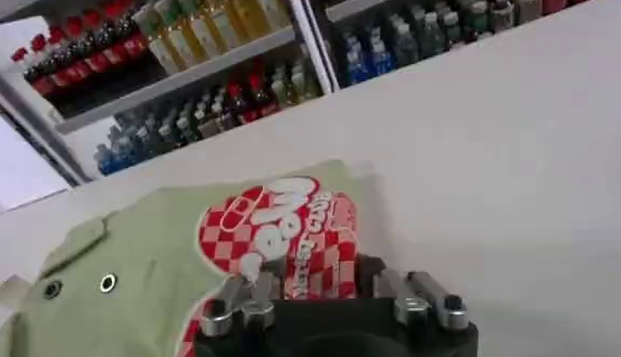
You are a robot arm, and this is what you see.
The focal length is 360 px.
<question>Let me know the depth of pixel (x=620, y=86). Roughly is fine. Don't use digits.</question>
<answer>twenty-six centimetres</answer>
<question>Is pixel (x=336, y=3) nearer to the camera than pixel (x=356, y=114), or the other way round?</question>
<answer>pixel (x=356, y=114)</answer>
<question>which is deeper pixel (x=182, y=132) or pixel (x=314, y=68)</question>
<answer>pixel (x=182, y=132)</answer>
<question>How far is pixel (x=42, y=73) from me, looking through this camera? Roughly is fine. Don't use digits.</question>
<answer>one hundred sixteen centimetres</answer>
